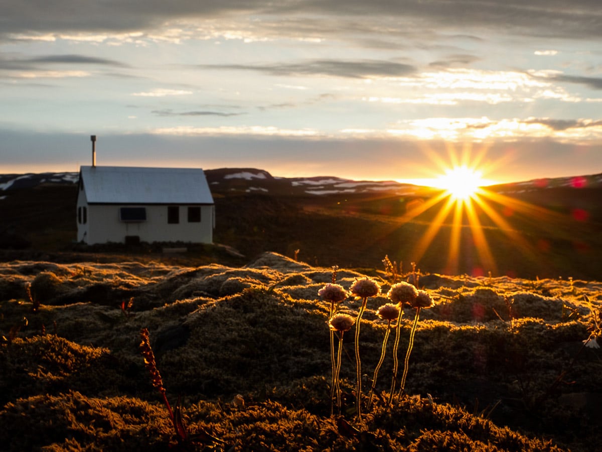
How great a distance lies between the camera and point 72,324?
9562 mm

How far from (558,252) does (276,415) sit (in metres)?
38.8

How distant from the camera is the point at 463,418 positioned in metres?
4.72

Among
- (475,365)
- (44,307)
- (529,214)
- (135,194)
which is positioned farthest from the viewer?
(529,214)

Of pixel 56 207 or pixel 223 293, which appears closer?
pixel 223 293

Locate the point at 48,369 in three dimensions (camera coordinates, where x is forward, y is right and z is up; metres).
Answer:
(6.24, -2.89, -1.65)

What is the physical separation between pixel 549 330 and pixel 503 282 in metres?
9.69

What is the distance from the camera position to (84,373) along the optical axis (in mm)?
6344

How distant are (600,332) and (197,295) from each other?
7.54 m

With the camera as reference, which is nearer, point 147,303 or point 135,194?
point 147,303

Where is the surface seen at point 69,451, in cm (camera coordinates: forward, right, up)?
(421, -179, -174)

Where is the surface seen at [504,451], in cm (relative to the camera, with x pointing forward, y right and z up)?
(426, 159, -176)

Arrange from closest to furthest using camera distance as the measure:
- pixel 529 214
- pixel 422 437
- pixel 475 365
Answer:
pixel 422 437, pixel 475 365, pixel 529 214

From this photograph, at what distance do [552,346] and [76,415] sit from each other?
19.3 feet

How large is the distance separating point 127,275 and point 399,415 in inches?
630

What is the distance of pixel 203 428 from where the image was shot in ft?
15.3

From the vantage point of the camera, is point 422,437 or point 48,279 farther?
point 48,279

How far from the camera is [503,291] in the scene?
40.6 ft

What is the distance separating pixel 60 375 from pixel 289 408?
2.70 m

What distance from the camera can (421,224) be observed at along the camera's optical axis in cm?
5131

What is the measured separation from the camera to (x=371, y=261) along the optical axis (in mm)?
33531

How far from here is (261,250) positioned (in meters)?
39.6

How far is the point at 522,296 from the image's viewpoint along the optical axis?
10.9 m
